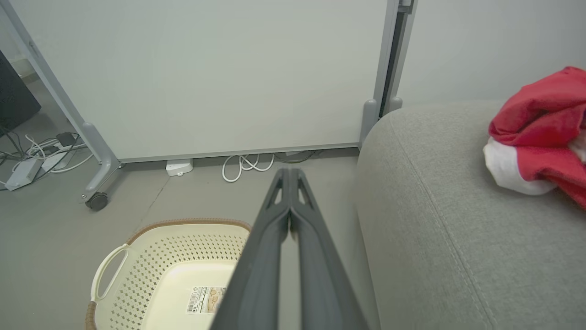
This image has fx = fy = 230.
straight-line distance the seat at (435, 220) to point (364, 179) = 21.2 centimeters
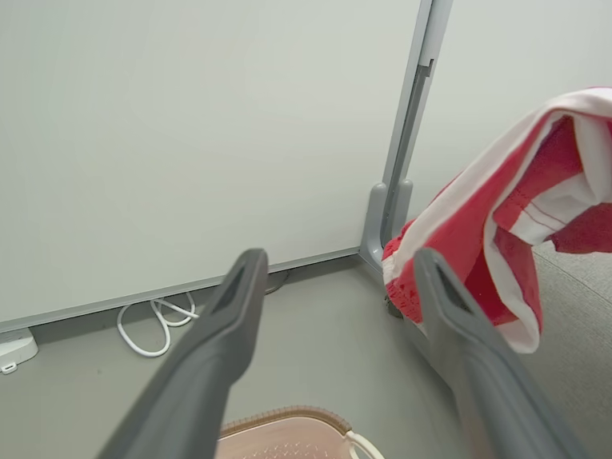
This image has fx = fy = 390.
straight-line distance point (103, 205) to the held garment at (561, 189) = 62.9 centimeters
